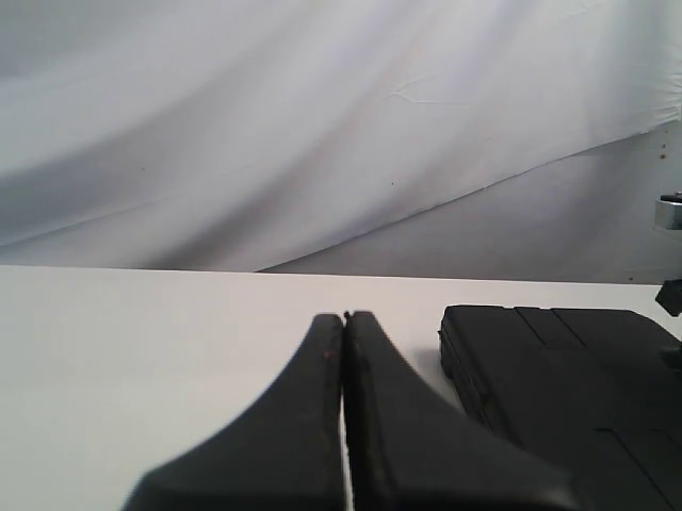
Say the depth of point 282,267.
=> 97.1 cm.
Give the depth of point 50,226 relative to the camera.
=> 89.0 cm.
how far past point 163,385 is point 339,179, depth-wise
=> 43.0 cm.
Distance of point 562,65 from the lens?
=> 89.2 cm.
Point 585,341 — depth?
=> 48.5 cm.
